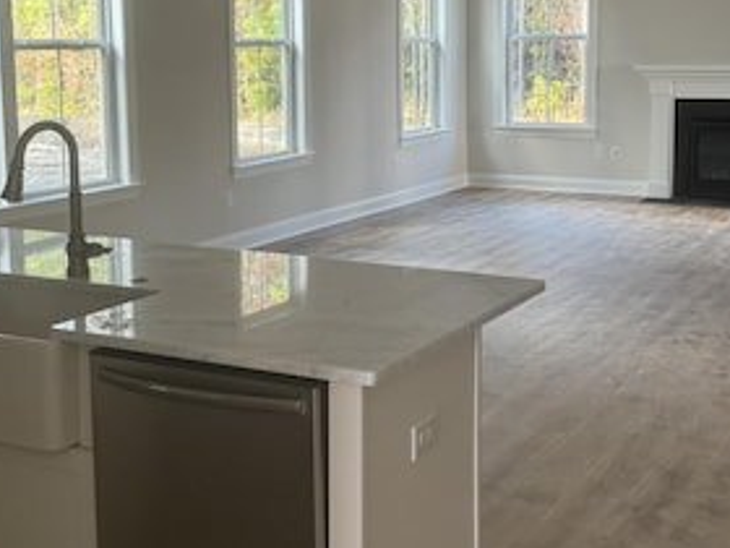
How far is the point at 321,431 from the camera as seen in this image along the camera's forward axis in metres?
2.06

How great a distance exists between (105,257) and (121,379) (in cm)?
82

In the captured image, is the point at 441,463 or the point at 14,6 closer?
the point at 441,463

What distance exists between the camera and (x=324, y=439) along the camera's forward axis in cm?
206

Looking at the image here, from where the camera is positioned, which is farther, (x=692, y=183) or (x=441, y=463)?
(x=692, y=183)

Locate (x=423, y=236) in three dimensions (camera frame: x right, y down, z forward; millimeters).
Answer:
(432, -286, 8109)

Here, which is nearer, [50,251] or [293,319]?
[293,319]

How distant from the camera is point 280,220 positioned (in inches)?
317

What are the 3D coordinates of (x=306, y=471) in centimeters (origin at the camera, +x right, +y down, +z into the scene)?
(-11, 36, 207)

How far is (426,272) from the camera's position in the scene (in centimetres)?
277

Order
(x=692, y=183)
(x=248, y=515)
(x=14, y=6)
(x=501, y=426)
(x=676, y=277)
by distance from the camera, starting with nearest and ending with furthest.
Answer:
(x=248, y=515) → (x=501, y=426) → (x=14, y=6) → (x=676, y=277) → (x=692, y=183)

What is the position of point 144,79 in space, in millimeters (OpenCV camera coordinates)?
(-1341, -1186, 6634)

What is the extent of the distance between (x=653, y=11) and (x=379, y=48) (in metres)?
2.57

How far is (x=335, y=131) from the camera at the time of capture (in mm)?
8559

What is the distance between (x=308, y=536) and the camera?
82.5 inches

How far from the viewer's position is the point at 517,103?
10.5 m

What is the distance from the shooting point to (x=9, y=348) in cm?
236

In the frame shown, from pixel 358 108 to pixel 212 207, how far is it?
197 cm

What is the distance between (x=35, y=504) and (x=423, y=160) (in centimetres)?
776

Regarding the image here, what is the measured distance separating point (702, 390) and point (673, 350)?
1.90 feet

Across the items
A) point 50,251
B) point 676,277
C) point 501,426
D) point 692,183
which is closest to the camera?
point 50,251

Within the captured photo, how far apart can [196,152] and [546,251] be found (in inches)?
96.8

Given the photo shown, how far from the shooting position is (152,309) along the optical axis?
95.7 inches
